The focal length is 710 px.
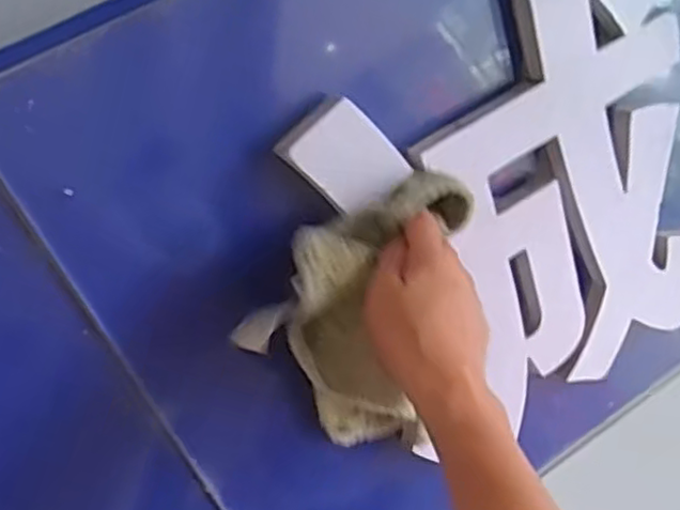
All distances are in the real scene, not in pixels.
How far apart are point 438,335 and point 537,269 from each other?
7.96 inches

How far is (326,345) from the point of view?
45.5cm

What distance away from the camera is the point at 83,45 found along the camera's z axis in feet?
1.265

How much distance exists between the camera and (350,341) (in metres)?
0.451

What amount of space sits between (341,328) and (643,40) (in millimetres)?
304

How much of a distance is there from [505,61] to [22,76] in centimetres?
30.4

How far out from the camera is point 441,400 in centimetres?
36.7

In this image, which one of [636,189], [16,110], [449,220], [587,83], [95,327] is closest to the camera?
[16,110]

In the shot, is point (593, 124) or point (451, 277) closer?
point (451, 277)

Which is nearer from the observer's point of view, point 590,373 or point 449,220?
point 449,220

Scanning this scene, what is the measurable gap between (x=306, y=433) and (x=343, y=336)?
135mm

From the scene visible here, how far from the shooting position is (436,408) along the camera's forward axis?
1.204 feet

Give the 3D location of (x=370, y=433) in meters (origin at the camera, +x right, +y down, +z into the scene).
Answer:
(0.023, 0.137, 0.535)

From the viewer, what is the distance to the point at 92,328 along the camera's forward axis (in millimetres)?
422

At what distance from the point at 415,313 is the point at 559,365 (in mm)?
261

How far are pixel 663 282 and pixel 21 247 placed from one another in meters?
0.511

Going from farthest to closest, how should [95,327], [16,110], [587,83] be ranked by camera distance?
[587,83], [95,327], [16,110]

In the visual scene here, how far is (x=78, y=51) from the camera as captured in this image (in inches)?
15.17

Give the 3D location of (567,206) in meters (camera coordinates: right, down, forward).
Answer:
(0.174, -0.035, 0.552)

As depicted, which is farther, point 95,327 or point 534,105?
point 534,105

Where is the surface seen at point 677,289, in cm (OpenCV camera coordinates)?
(30.0, 3.2, 63.4)

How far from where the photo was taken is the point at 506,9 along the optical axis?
0.495 meters

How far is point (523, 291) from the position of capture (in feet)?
1.829
